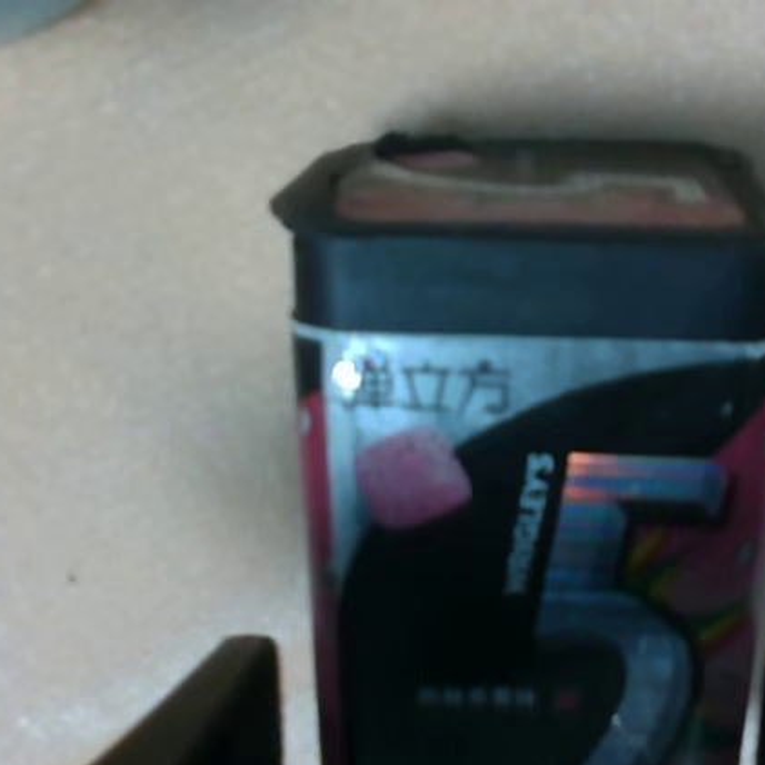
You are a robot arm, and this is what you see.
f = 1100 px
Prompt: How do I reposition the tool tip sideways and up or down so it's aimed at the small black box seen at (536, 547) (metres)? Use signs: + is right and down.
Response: +0.001, -0.029

